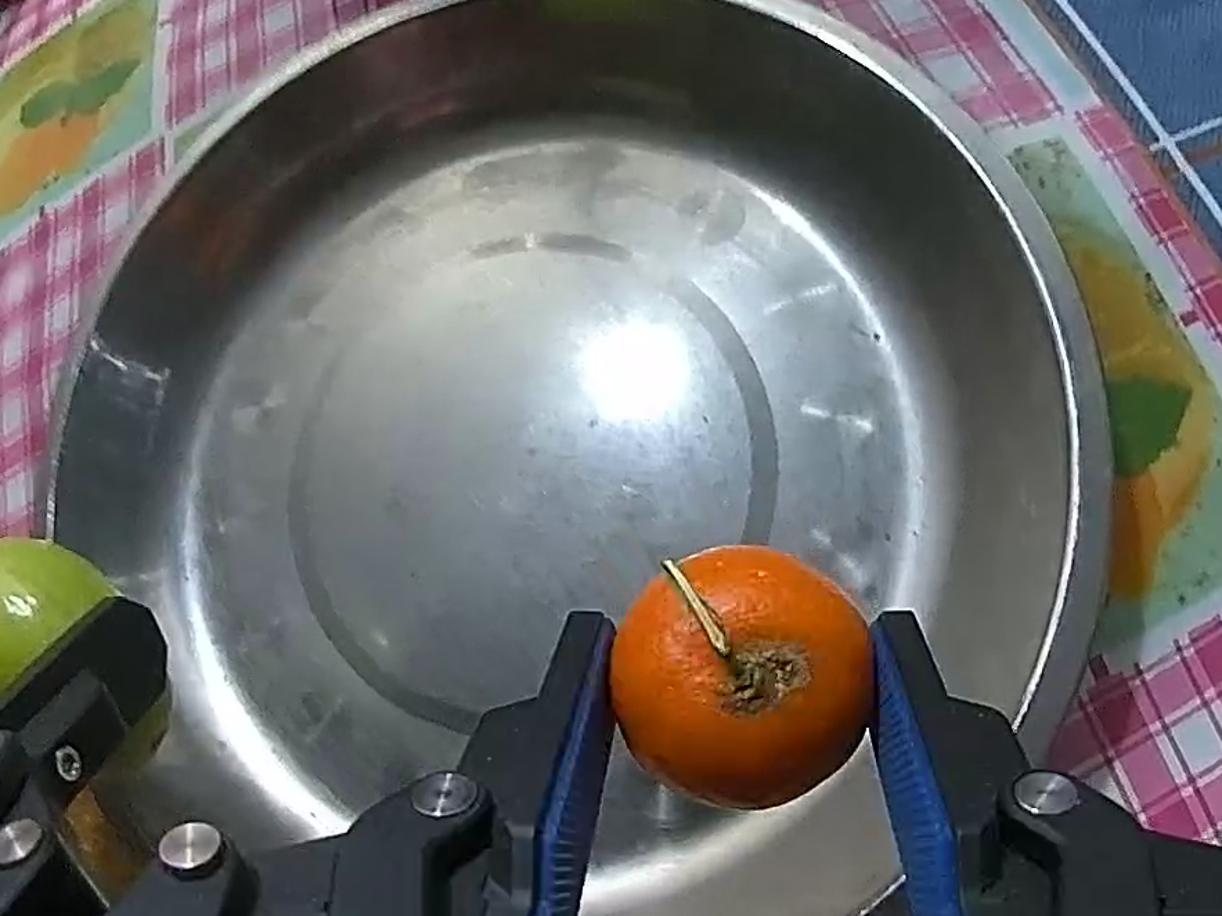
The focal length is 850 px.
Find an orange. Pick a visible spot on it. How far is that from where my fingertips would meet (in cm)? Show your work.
Where the fingertips would meet: at (739, 652), depth ≈ 12.9 cm
Orange: at (748, 732), depth ≈ 9.4 cm
Forward = object depth - fingertip depth = 9.4 - 12.9 = -3.5 cm
Right of the fingertips ≈ 0.1 cm
Down from the fingertips ≈ 0.0 cm
Distance = sqrt(forward^2 + right^2 + down^2) = sqrt((-3.5)^2 + 0.1^2 + 0.0^2) = 3.5 cm
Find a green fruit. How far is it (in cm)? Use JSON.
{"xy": [17, 594], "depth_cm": 10.3}
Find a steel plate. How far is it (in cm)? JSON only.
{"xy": [579, 276], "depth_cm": 19.1}
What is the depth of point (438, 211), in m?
0.200
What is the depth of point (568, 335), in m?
0.187
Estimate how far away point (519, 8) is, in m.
0.186
